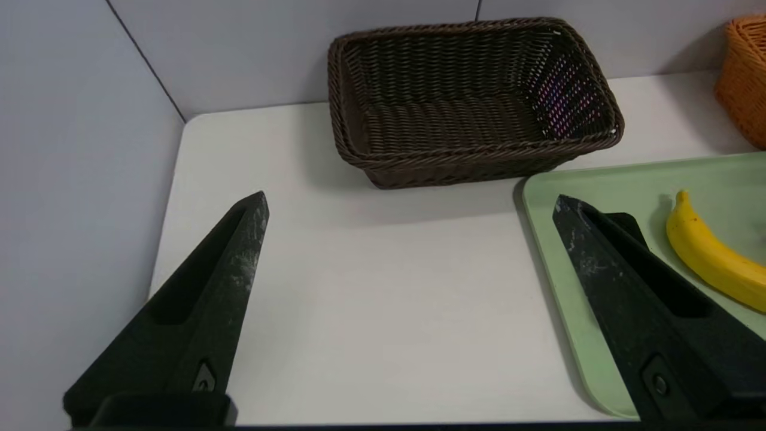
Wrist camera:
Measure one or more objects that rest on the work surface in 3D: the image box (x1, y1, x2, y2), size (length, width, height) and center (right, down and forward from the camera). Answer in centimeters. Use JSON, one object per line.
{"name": "dark brown wicker basket", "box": [328, 18, 624, 189], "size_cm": [29.7, 19.2, 11.0], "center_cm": [9.3, -11.5, 46.0]}

